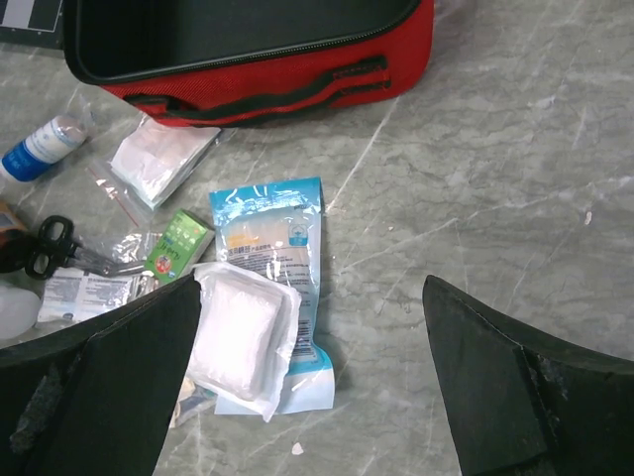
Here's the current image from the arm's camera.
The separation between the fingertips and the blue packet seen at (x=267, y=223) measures 17 cm.
